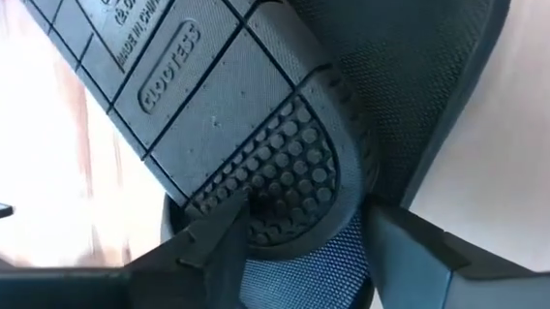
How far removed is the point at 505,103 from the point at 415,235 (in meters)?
0.079

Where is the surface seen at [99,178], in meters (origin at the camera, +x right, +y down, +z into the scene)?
(-0.144, 0.020, 0.258)

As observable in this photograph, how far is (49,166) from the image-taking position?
0.976 feet

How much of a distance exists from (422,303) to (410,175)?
0.048 m

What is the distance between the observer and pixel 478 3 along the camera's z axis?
3.51 inches

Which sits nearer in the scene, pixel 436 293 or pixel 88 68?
pixel 436 293

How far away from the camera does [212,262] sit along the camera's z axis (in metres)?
0.064

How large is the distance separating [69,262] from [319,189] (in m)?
0.312

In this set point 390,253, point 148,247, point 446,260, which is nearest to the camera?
point 446,260

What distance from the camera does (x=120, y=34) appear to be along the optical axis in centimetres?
11.9

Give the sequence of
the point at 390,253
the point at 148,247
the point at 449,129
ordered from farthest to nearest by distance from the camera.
the point at 148,247 → the point at 449,129 → the point at 390,253

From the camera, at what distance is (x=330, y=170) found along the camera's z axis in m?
0.092

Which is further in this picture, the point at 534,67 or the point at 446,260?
the point at 534,67

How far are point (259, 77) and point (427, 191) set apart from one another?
0.089 m

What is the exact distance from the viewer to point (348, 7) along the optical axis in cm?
11.1

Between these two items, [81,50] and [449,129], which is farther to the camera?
[81,50]

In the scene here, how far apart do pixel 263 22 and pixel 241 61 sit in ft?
0.044

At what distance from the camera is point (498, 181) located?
119mm

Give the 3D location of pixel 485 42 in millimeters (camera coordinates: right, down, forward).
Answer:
(63, -34, 91)

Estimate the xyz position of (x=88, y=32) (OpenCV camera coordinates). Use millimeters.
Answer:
(-76, -50, 128)

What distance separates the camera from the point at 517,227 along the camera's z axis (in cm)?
11.8

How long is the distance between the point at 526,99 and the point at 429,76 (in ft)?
0.144

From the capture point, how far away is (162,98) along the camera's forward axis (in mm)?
116
